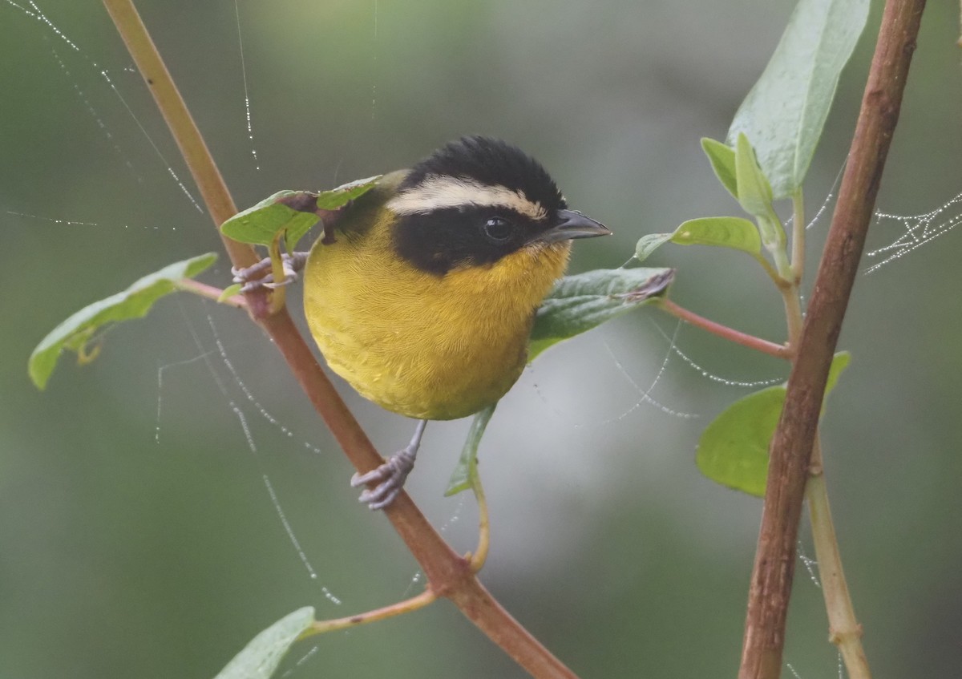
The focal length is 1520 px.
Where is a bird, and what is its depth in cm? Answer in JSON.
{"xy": [438, 285], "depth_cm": 33.3}
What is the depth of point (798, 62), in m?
0.24
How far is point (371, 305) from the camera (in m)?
0.33
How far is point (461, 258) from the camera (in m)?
0.34
